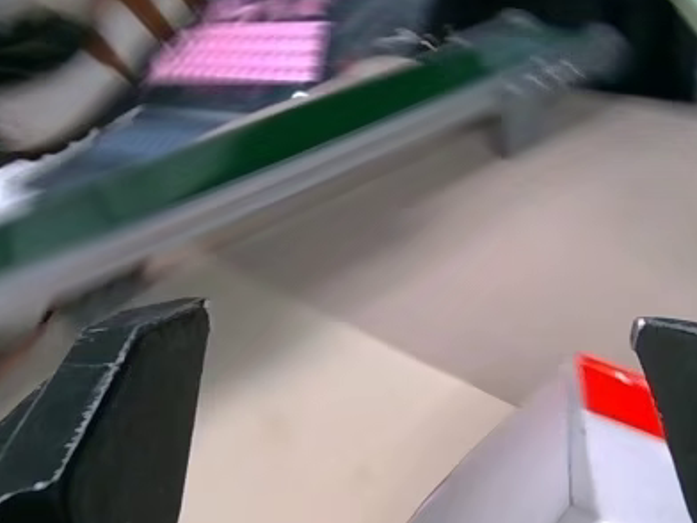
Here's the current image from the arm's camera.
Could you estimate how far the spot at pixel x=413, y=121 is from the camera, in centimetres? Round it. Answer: around 52 cm
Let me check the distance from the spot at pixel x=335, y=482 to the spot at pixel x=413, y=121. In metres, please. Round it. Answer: around 0.29 m
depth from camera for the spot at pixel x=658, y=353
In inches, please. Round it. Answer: around 4 in
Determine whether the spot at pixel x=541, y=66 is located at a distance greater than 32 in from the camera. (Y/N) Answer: N
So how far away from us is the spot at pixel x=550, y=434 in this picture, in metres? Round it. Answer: around 0.25 m
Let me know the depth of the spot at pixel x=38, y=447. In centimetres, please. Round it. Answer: around 6 cm
